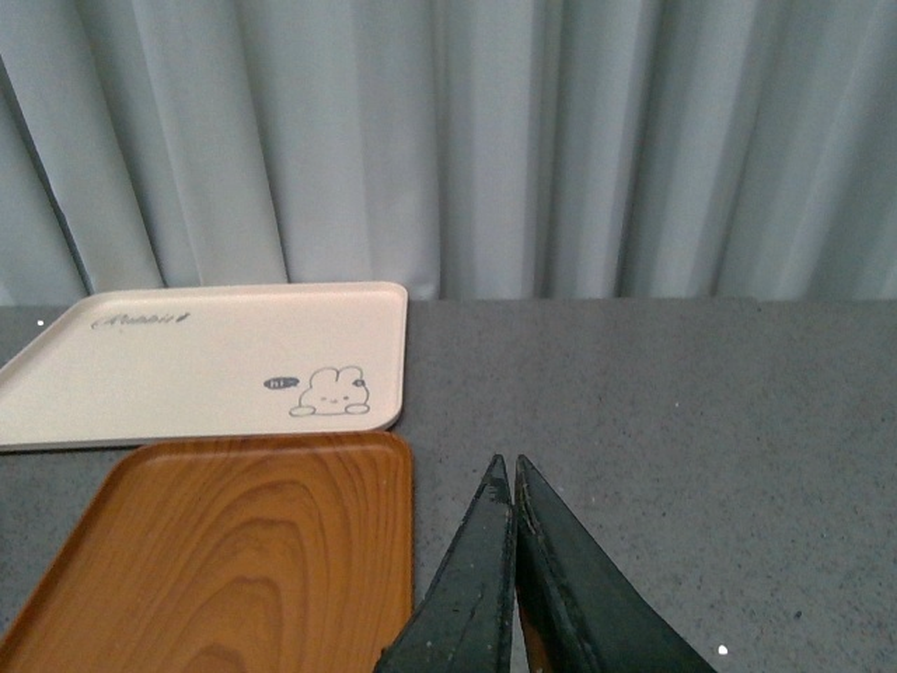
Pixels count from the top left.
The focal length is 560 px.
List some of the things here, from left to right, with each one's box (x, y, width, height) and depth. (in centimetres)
1. brown wooden tray: [0, 432, 412, 241], 35.5 cm
2. cream rectangular tray: [0, 283, 408, 168], 54.5 cm
3. gray curtain: [0, 0, 897, 304], 58.0 cm

